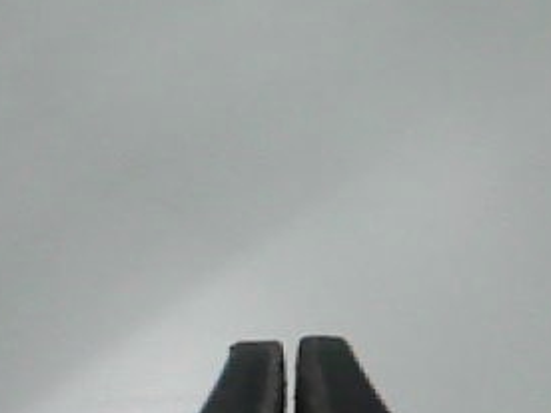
The surface at 52,118: more than 100 cm from the lens or not? yes
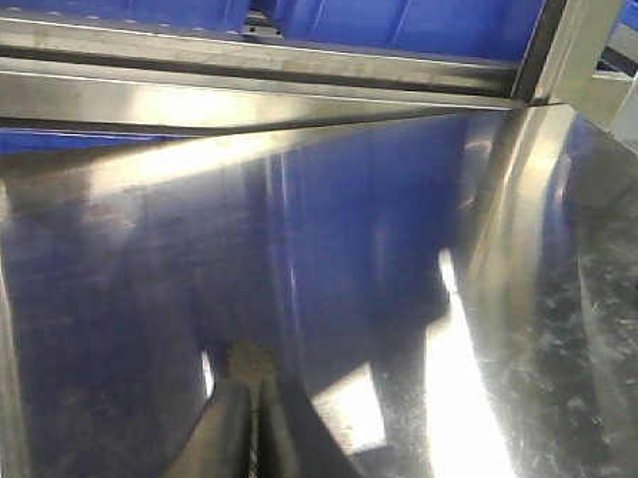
The surface at 598,47: more than 200 cm from the lens or not? no
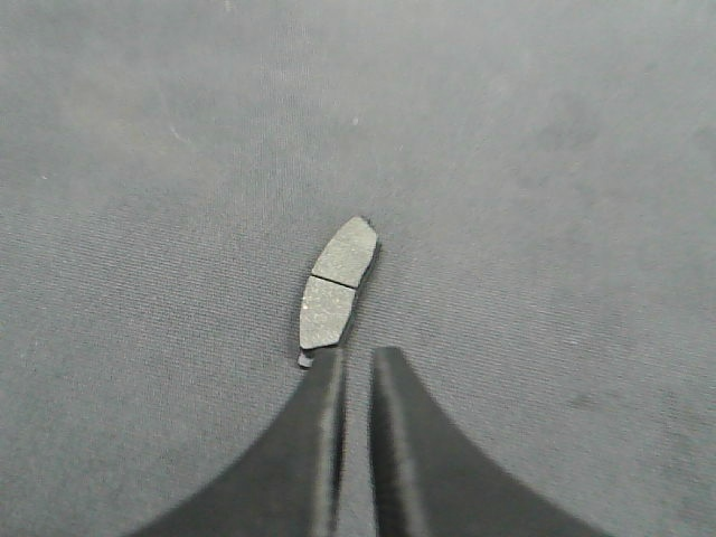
The surface at 272,432: more than 20 cm from the lens or not? no
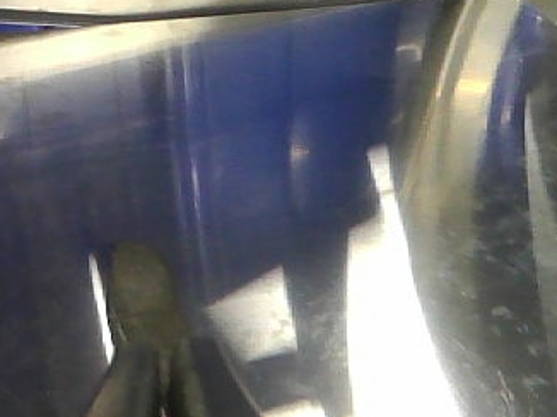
The surface at 188,188: more than 20 cm from the lens or not? yes
